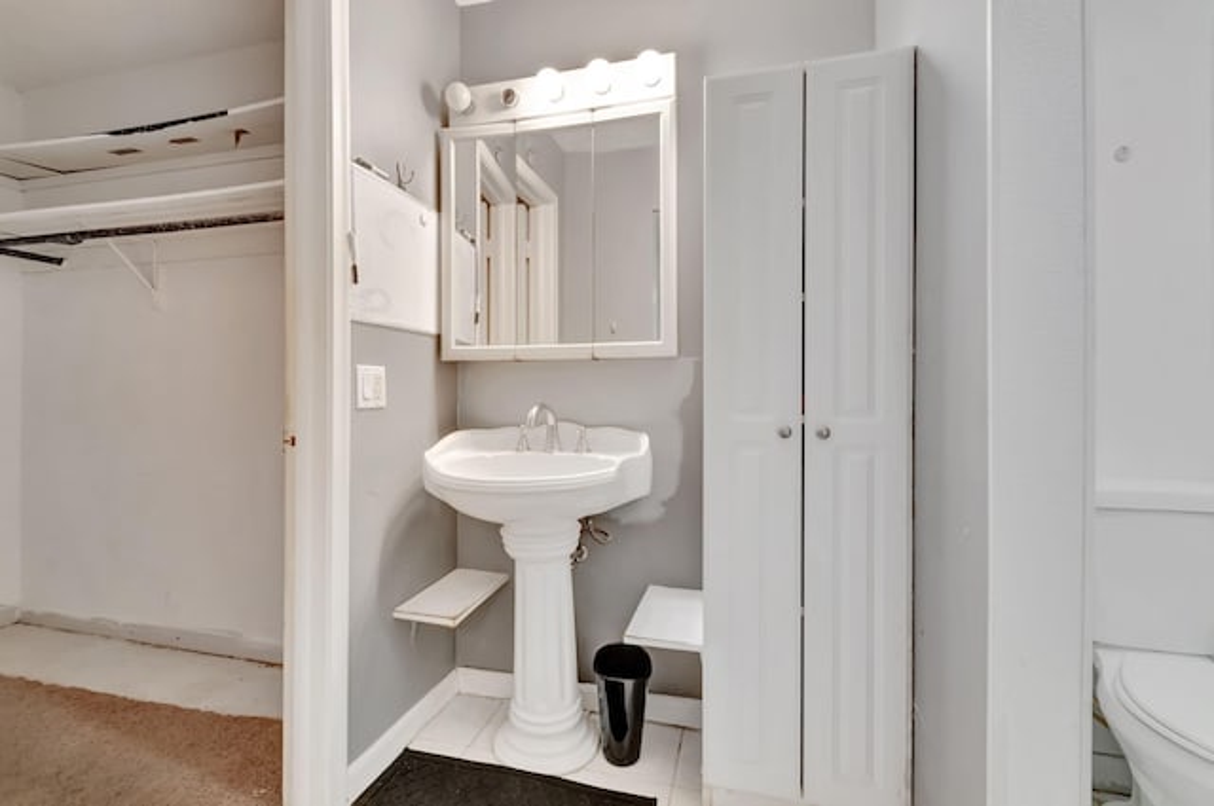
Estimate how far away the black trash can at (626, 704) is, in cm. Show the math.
Edges: (622, 641), (622, 767)
Actual span: about 35.6 cm
Span in pixels = 767 - 641 = 126 px
Focal length: about 520 px
Depth = focal length * actual span / span in pixels = 520 * 35.6 / 126 = 146.9 cm
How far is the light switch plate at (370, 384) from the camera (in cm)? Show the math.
Edges: (370, 364), (370, 409)
Actual span: about 12.5 cm
Span in pixels = 409 - 364 = 45 px
Depth = focal length * actual span / span in pixels = 520 * 12.5 / 45 = 144.4 cm
